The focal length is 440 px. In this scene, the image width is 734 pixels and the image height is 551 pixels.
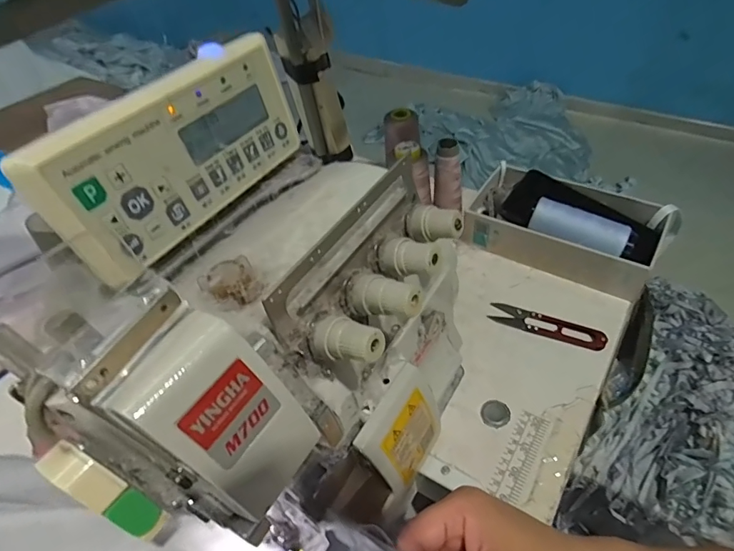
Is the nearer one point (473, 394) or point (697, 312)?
point (473, 394)

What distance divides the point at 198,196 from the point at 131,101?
0.053 meters

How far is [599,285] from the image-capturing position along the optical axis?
471 mm

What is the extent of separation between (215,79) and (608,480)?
0.822 meters

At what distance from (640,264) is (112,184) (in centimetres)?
44.2

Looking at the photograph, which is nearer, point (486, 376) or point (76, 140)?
point (76, 140)

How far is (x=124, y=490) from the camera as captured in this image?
18.0 centimetres

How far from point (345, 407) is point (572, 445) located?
0.230 metres

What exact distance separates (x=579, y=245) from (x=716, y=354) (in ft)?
1.611

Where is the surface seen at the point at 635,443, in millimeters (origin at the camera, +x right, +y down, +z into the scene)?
(473, 295, 715)

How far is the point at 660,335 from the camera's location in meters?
0.761

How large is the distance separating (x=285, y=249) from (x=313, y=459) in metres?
0.120

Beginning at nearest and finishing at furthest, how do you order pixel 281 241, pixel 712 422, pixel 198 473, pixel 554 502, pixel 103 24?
pixel 198 473 → pixel 281 241 → pixel 554 502 → pixel 712 422 → pixel 103 24

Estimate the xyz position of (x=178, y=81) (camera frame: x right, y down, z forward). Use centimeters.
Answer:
(-9.2, -9.6, 24.0)

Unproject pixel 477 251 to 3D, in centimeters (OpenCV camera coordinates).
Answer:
(13.6, -2.7, 53.2)

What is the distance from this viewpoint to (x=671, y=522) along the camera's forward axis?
67.2cm

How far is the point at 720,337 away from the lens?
72.5 cm

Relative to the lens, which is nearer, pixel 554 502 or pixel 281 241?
pixel 281 241

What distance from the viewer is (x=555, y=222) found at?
1.513 feet

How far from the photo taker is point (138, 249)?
0.785 feet

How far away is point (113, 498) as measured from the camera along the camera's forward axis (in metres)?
0.177

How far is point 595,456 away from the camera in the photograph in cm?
73.0

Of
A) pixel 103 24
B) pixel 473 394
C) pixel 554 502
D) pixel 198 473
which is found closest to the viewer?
pixel 198 473
